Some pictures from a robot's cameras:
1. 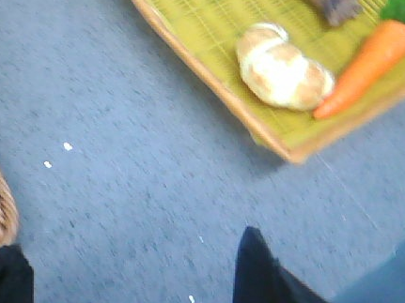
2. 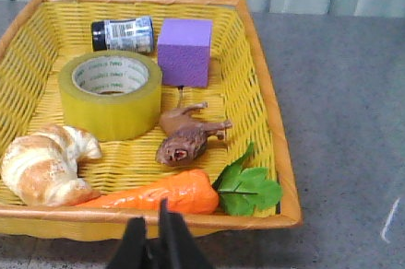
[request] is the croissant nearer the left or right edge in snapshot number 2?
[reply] left
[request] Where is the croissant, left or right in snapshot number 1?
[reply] right
